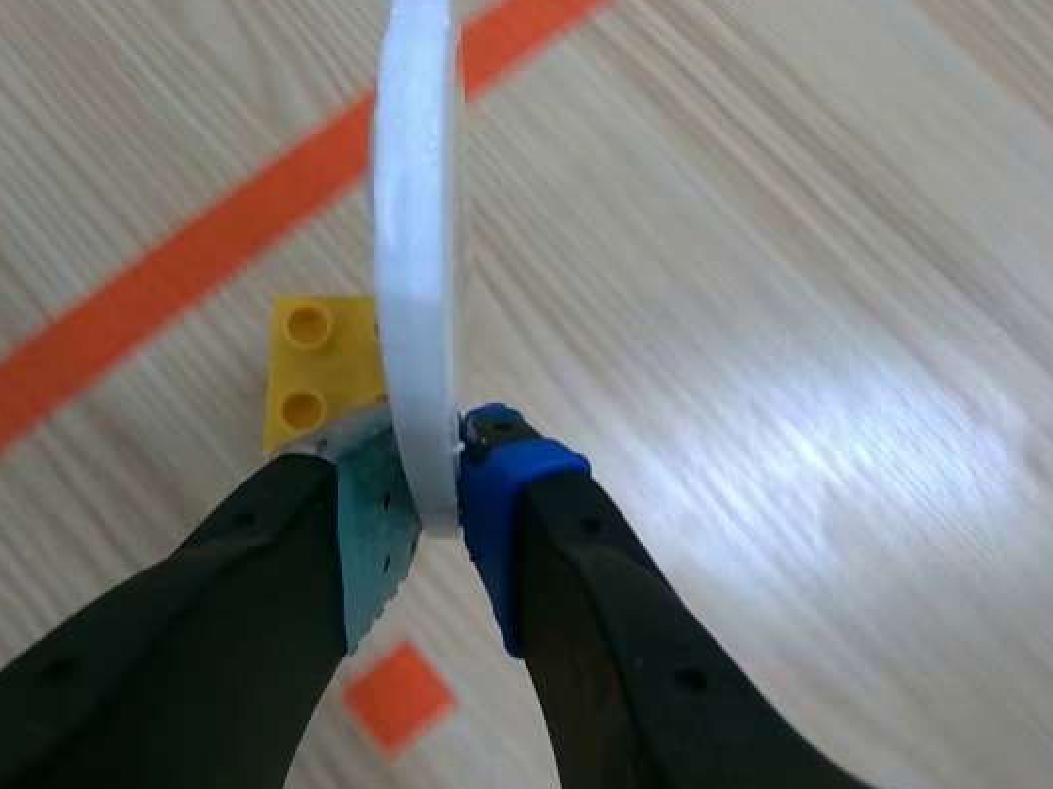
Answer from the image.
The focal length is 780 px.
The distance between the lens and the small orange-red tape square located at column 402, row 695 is 182 millimetres.
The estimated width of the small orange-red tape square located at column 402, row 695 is 20 millimetres.
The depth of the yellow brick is 147 millimetres.
